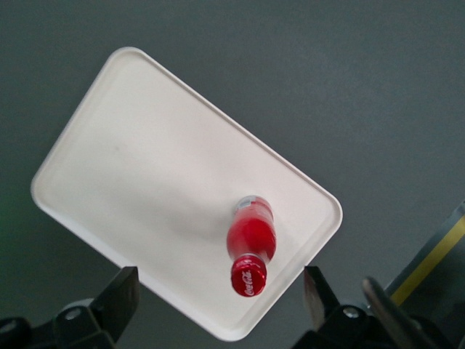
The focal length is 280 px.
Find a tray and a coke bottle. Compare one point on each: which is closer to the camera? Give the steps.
Tray: pixel (144, 182), depth ≈ 38.3 cm
Coke bottle: pixel (251, 241), depth ≈ 26.5 cm
Compare the depths: 26.5 < 38.3
Closer to the camera: coke bottle
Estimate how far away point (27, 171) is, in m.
0.39
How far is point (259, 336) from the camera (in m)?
0.41
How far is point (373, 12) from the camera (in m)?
0.35
